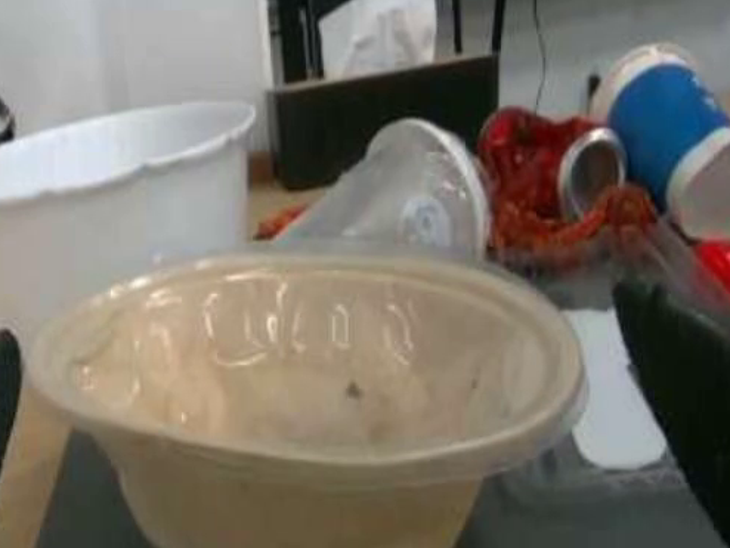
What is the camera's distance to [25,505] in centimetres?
30.8

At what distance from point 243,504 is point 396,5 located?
1.958ft

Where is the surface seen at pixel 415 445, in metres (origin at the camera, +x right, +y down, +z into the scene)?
(0.013, 0.035, 0.198)

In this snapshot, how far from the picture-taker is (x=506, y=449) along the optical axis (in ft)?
0.665

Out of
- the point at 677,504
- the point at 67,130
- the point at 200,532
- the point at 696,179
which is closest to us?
the point at 200,532

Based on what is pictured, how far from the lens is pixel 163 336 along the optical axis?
0.313 metres

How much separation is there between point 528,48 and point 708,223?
8.477ft

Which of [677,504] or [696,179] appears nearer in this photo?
[677,504]

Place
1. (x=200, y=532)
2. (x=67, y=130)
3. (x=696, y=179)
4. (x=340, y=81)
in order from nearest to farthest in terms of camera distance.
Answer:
1. (x=200, y=532)
2. (x=696, y=179)
3. (x=67, y=130)
4. (x=340, y=81)

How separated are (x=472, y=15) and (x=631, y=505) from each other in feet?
8.677

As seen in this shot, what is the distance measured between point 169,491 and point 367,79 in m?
0.518

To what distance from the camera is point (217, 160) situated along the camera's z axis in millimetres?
431

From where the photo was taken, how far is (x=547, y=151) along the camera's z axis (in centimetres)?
56.5

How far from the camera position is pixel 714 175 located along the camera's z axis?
1.574 ft

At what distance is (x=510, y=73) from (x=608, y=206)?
8.470 feet

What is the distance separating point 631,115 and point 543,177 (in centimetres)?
6.7

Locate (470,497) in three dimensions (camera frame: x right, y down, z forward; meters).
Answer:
(0.032, 0.052, 0.232)

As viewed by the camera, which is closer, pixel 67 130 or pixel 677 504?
pixel 677 504

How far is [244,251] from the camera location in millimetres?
335

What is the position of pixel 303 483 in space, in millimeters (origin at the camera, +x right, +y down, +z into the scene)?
(-17, 42, 194)

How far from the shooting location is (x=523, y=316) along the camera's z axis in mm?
266

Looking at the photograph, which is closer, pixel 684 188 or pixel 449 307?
pixel 449 307

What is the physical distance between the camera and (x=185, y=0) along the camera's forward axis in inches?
27.92
